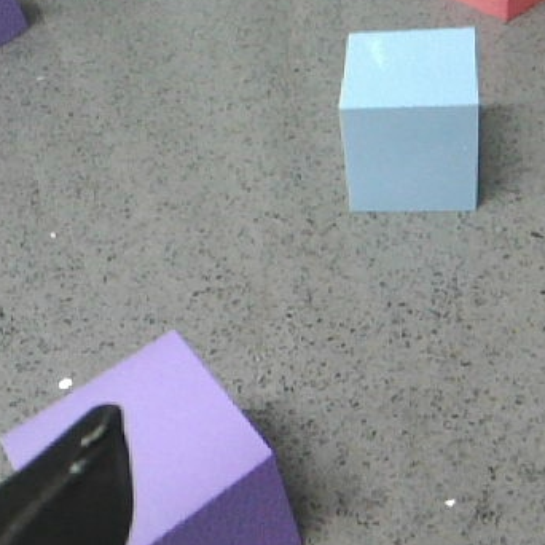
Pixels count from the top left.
The purple cube near (215, 523) is positioned to the gripper's left.
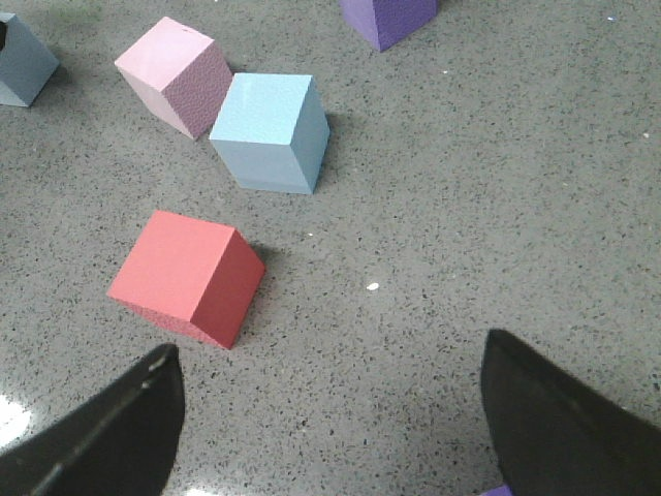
The red cube near (189, 276) is positioned to the gripper's left.
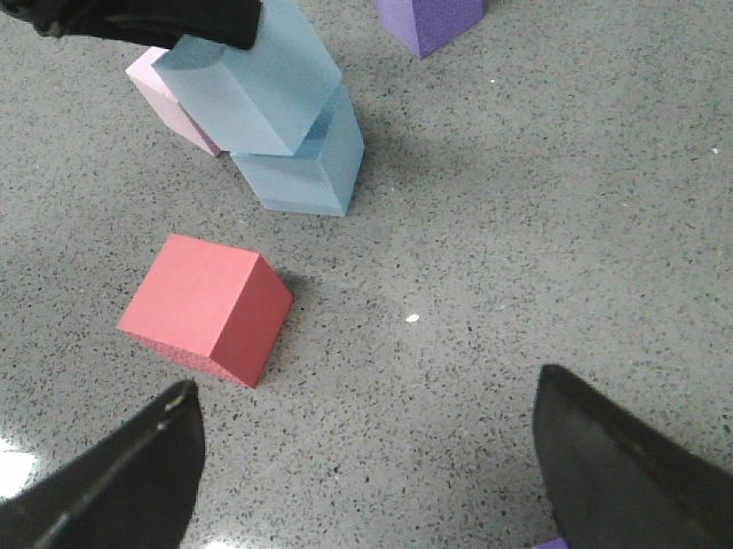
The red cube near (210, 305) is positioned to the gripper's left.
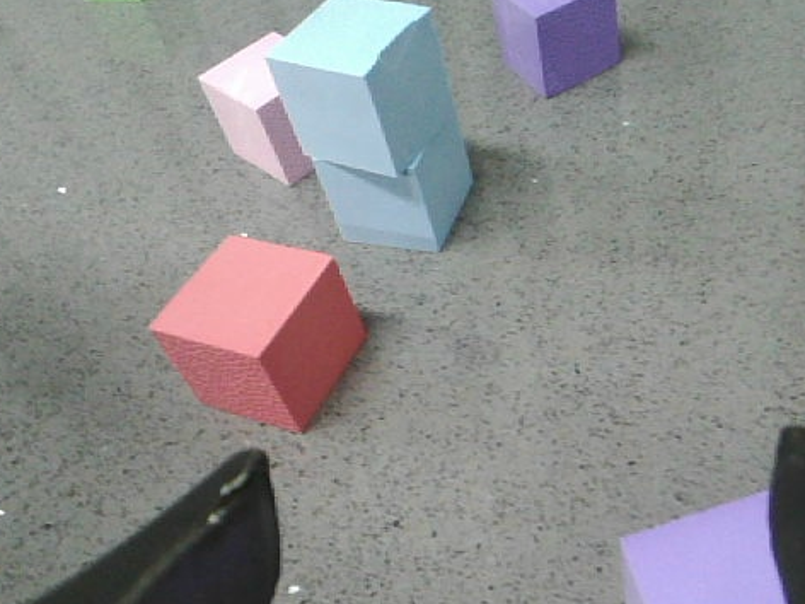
The red cube near (265, 330) is positioned to the gripper's left.
